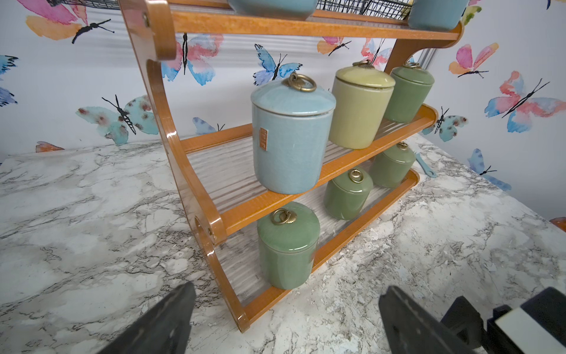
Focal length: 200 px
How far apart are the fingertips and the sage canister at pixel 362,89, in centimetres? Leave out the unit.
23.3
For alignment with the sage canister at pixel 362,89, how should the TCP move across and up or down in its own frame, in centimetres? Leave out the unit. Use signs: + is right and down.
(9.4, -7.1)
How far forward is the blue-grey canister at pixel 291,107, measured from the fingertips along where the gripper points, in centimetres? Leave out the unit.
10.1
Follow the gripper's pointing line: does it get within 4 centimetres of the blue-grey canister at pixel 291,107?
no
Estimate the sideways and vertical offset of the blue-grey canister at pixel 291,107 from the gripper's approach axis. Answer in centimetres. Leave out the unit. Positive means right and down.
(0.5, -6.5)
